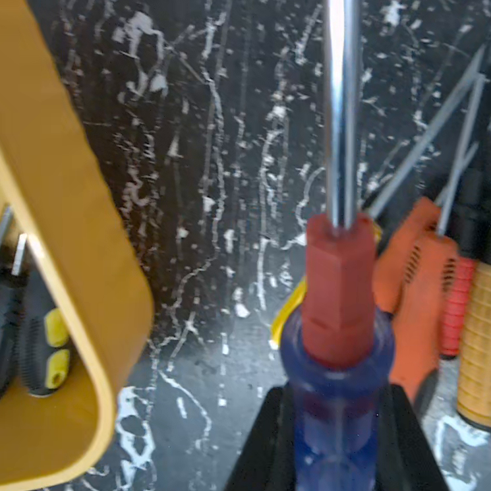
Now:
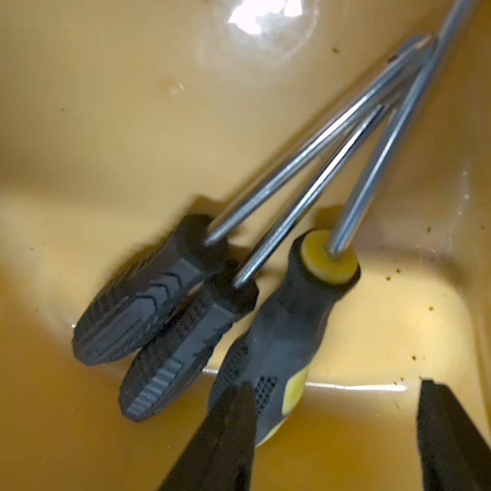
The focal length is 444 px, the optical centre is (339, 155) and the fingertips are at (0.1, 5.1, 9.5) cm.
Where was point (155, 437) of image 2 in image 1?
[3, 415]
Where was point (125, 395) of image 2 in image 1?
out of view
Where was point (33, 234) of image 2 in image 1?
out of view
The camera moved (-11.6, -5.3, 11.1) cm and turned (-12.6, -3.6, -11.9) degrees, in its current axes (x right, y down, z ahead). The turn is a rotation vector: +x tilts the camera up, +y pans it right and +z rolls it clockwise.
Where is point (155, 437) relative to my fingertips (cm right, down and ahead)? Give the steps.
Match in image 1: (3, 415)
Lens distortion: small
Without the rotation = (3, 415) rotated by (12.6, 3.6, 11.9) degrees = (37, 229)
Shift in y = 229 - 437 = -208 px
Pixels from centre = 229 - 155 = 74 px
Depth = (focal length · move down - pixels from centre · move ahead) / shift = (444 · (-5.3) - 74 · 11.1) / (-208) = (-2353.2 - 821.4) / (-208) = -3174.6 / (-208) = 15.3 cm
Right of the camera ≈ -6.3 cm
Down from the camera ≈ 9.1 cm
Offset = (right, down, depth) - fingertips = (-6.3, 9.1, 15.3) - (0.1, 5.1, 9.5) = (-6.4, 4.0, 5.8) cm
Between the fingers? no
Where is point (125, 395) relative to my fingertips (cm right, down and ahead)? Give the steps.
Match in image 1: out of view, so can't triangulate
Estimated depth ≈ 14.4 cm
Right of the camera ≈ -6.9 cm
Down from the camera ≈ 7.3 cm
Offset = (right, down, depth) - fingertips = (-6.9, 7.3, 14.4) - (0.1, 5.1, 9.5) = (-7.0, 2.2, 4.9) cm
Between the fingers? no
